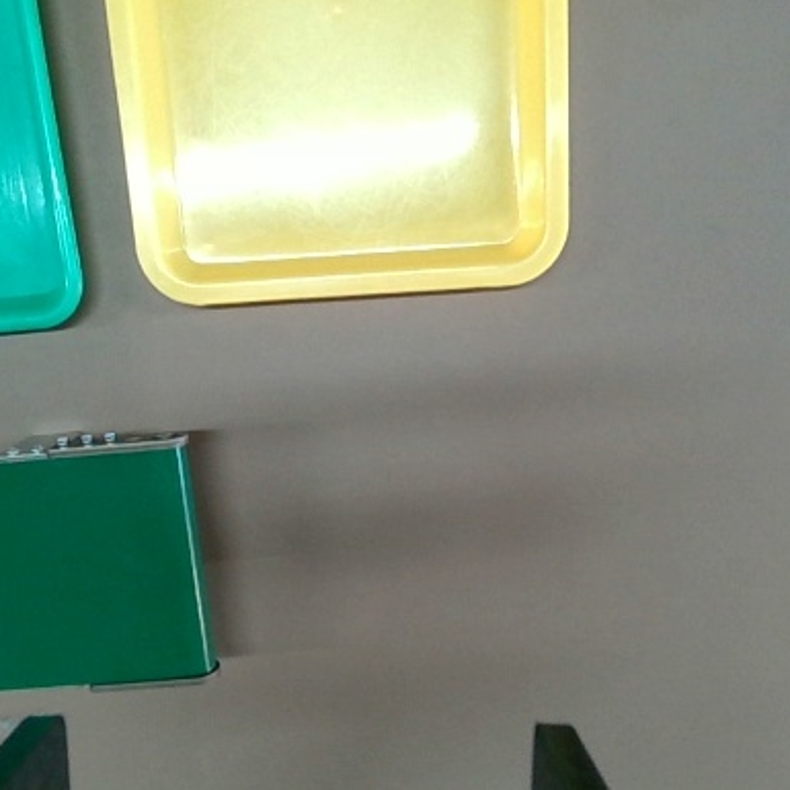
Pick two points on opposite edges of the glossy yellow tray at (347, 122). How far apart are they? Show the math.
True span ≈ 26.5 cm
Edges: (124, 131), (567, 131)
Span in pixels = 567 - 124 = 443 px
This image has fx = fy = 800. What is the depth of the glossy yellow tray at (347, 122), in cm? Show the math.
Depth = focal length × true span / span in pixels = 800 × 26.5 / 443 = 47.9 cm
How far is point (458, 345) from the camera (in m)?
0.528
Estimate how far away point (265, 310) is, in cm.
52.2
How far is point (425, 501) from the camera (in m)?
0.554
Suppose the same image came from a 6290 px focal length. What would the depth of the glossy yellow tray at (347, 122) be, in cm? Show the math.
Depth = focal length × true span / span in pixels = 6290 × 26.5 / 443 = 376.3 cm
